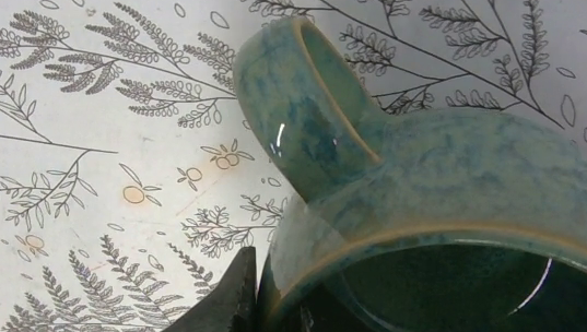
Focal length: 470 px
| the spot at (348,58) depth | 0.158 m. |
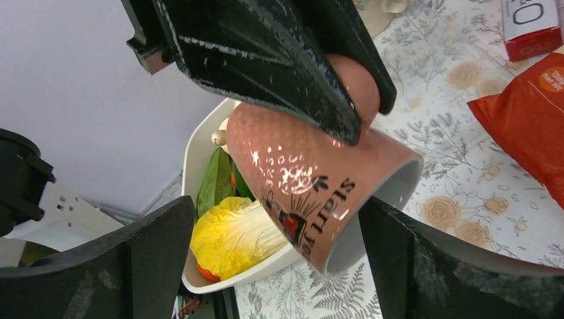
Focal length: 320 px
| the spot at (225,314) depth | 0.515 m. |
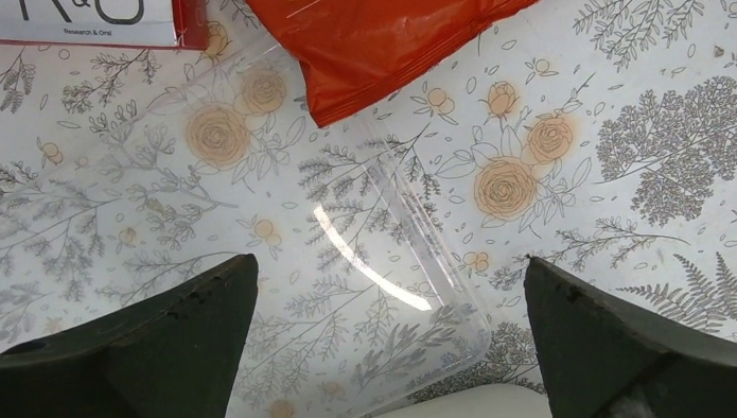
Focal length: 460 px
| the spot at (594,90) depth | 0.263 m. |
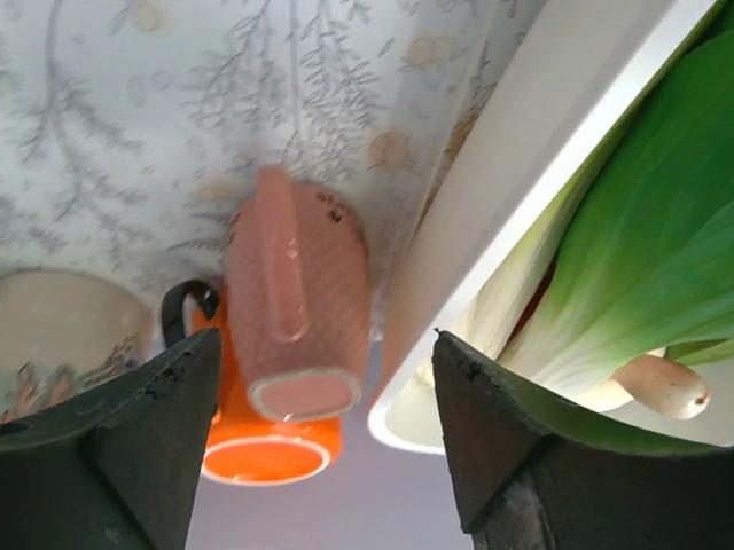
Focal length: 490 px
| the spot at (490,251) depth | 0.151 m. |
